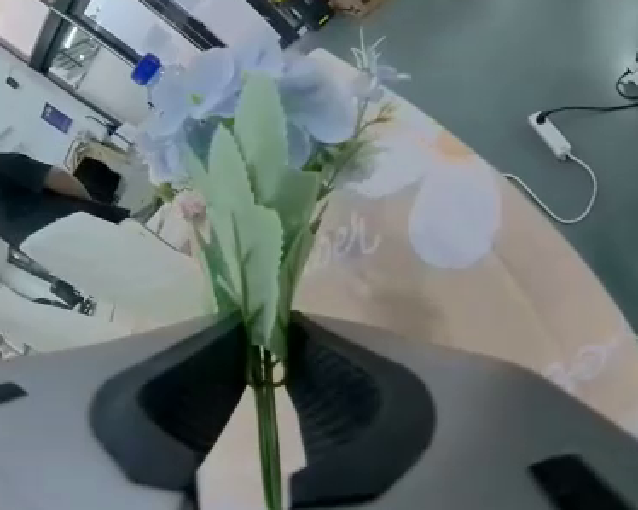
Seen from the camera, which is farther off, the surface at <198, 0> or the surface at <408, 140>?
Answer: the surface at <198, 0>
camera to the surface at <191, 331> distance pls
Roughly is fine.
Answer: about 82 mm
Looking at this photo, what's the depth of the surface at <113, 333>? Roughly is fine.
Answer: about 368 mm
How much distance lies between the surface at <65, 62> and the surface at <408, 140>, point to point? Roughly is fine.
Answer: about 4252 mm
